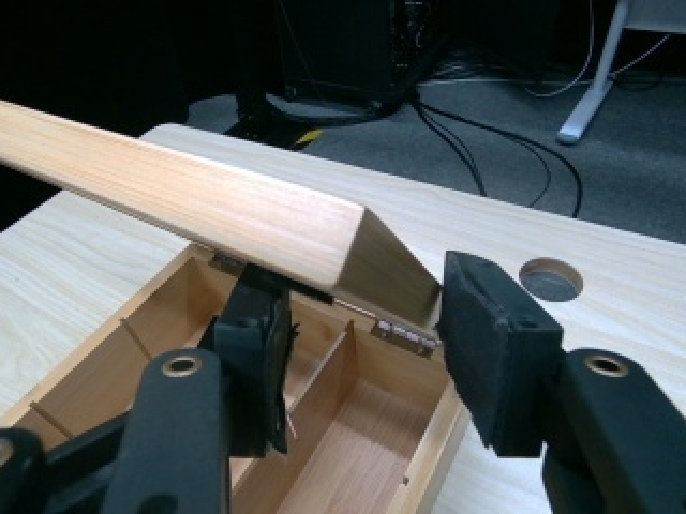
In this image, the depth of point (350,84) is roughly 67 inches.
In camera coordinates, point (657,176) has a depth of 54 inches.
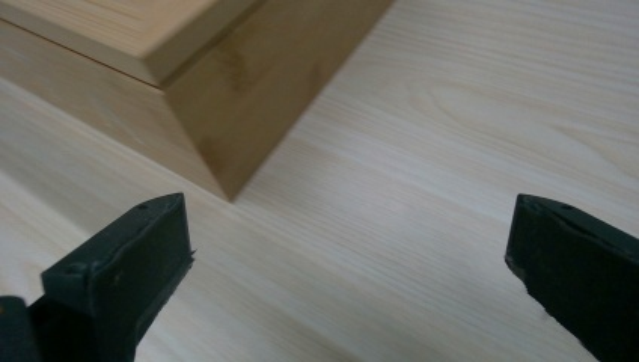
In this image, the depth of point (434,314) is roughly 5 inches.
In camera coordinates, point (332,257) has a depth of 6 inches.
